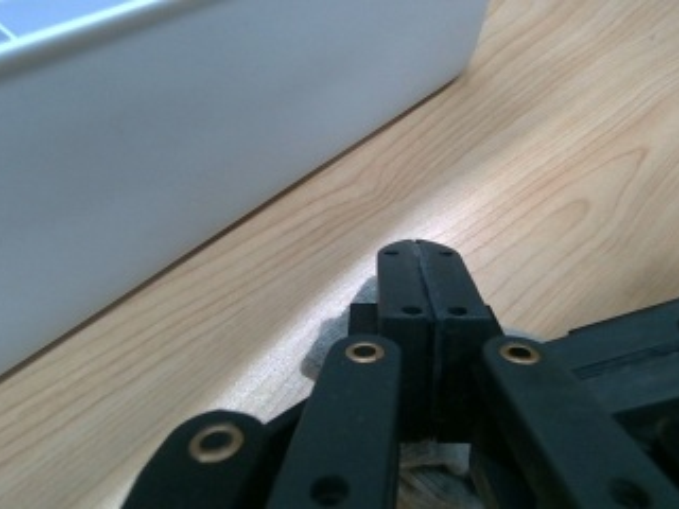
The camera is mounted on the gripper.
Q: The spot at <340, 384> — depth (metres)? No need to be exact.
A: Approx. 0.06 metres.
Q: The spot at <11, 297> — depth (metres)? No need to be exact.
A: Approx. 0.11 metres.
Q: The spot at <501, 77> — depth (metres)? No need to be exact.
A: Approx. 0.22 metres.
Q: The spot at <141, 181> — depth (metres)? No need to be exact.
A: Approx. 0.12 metres.
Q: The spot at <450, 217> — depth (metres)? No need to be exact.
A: Approx. 0.16 metres.
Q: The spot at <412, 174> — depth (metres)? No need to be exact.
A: Approx. 0.18 metres.
